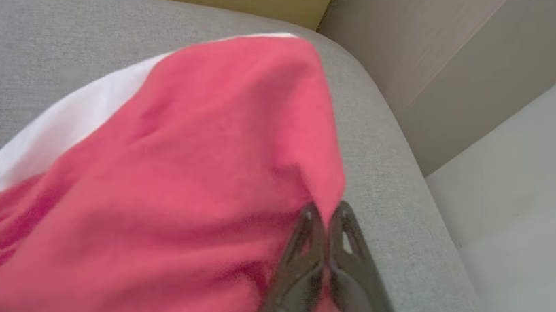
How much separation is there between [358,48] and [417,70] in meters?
0.100

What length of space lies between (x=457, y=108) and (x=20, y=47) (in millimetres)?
394

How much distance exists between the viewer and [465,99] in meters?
0.360

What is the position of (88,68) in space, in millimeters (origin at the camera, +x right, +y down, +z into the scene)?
(-115, -52, 223)

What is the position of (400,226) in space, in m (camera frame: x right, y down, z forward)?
(0.088, 0.051, 0.231)

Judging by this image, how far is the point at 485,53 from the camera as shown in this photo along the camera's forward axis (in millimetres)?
301

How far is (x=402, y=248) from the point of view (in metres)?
0.221

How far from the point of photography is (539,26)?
0.276m

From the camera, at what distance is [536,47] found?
0.977 feet

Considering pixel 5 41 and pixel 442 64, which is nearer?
pixel 5 41

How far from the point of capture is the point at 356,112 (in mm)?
290

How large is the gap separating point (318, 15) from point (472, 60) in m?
0.200

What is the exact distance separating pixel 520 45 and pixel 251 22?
25.2 centimetres

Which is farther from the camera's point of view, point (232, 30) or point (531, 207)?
point (531, 207)

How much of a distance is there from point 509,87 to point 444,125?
0.083m

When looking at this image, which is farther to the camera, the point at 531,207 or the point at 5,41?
the point at 531,207

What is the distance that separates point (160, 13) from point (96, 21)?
0.049 meters

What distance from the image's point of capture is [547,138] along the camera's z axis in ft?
1.143

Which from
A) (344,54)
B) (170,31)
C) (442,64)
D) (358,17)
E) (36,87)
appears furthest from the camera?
(358,17)

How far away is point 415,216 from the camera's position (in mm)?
241

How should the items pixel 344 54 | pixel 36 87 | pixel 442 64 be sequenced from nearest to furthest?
pixel 36 87, pixel 442 64, pixel 344 54

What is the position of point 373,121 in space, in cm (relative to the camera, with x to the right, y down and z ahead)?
(8.4, -3.0, 29.1)

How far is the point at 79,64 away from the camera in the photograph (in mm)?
223
